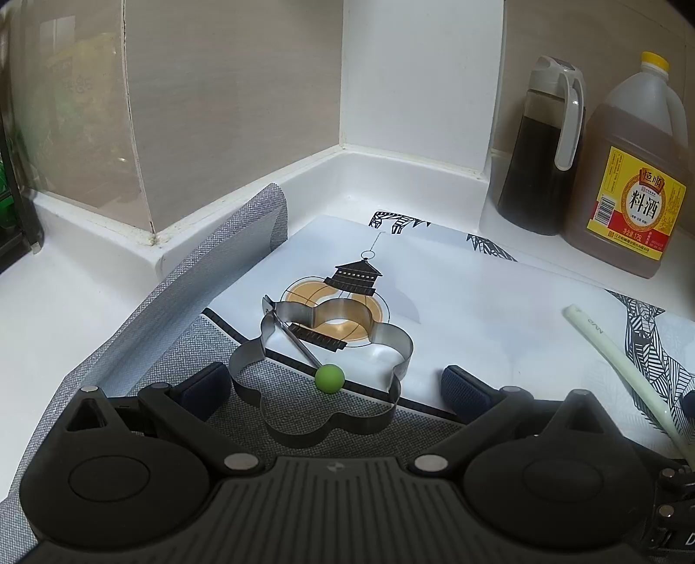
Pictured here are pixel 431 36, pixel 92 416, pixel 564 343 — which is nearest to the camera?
pixel 92 416

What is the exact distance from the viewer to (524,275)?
0.218m

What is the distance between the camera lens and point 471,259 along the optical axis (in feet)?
0.771

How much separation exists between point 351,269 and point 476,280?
90mm

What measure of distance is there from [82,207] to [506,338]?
31.8 cm

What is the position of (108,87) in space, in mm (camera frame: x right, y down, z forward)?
(-118, -103, 110)

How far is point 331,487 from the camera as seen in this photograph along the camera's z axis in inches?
2.08

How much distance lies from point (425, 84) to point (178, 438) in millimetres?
309

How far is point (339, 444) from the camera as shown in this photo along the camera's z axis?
0.128 metres

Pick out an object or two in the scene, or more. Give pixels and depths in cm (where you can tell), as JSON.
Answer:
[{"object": "grey woven mat", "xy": [130, 330], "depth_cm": 13.8}, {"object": "flower-shaped steel ring mould", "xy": [322, 369]}]

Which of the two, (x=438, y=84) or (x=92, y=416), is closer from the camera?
(x=92, y=416)

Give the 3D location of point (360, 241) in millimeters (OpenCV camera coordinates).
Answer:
(16, -37, 251)

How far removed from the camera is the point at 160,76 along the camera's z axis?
0.119 m

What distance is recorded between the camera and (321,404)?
0.141m

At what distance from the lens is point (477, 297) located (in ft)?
0.666

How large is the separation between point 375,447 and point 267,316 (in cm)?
9.0

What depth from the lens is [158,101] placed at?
126 millimetres
